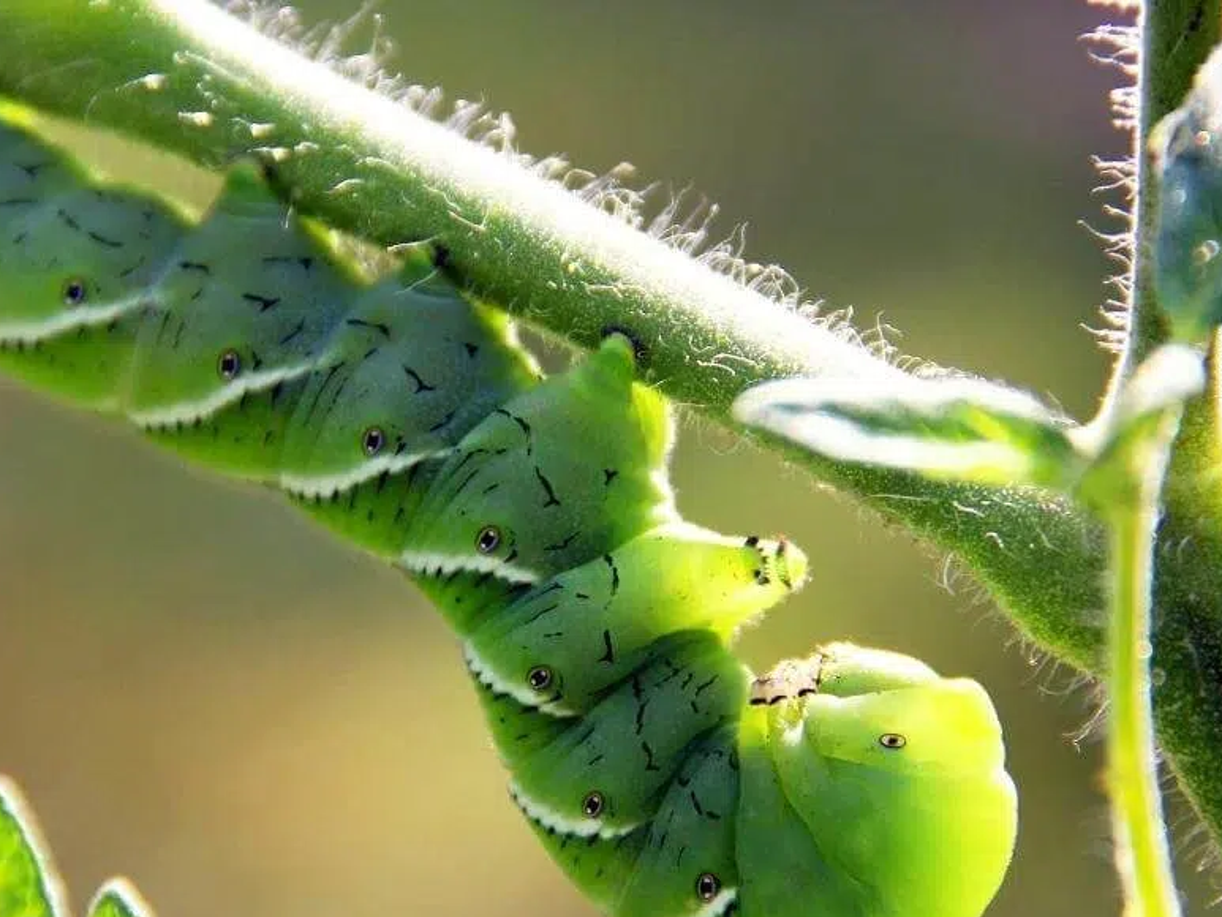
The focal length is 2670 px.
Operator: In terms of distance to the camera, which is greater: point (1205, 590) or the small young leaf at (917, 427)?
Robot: Point (1205, 590).
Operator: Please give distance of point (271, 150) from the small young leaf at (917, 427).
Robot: 5.2 centimetres.
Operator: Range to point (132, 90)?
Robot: 15.5 centimetres.
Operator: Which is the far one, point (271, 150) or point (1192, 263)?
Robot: Point (271, 150).
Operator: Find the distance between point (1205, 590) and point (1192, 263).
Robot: 2.3 centimetres.
